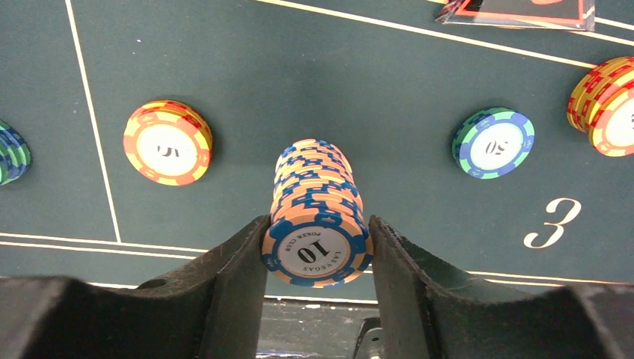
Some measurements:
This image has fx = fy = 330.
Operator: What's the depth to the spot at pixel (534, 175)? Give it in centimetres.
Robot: 19.5 cm
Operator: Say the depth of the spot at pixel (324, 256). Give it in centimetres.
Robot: 12.1 cm
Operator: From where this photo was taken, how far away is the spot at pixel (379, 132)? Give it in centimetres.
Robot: 17.3 cm
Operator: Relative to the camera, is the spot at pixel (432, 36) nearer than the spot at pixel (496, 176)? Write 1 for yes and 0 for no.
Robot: 1
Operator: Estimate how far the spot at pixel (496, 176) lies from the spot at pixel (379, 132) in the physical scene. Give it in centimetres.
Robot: 7.2 cm
